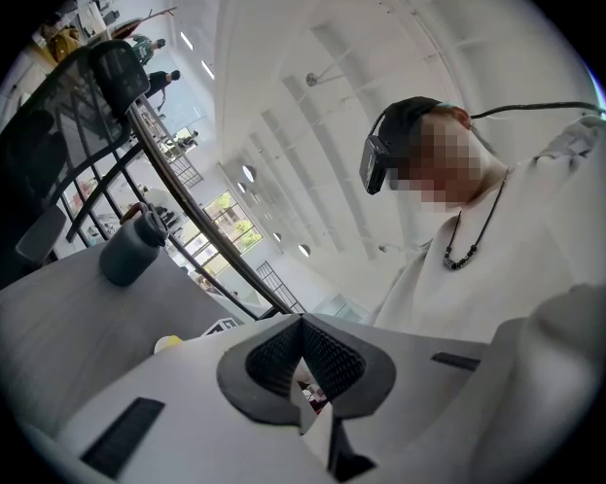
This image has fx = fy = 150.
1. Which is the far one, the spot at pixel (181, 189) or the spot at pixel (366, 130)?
The spot at pixel (366, 130)
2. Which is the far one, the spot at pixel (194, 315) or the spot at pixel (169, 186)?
The spot at pixel (169, 186)
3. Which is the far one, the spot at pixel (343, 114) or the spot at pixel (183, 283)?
The spot at pixel (343, 114)
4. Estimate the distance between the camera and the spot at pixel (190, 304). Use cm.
About 50.8 centimeters
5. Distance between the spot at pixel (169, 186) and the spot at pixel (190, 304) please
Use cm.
About 59.5 centimeters
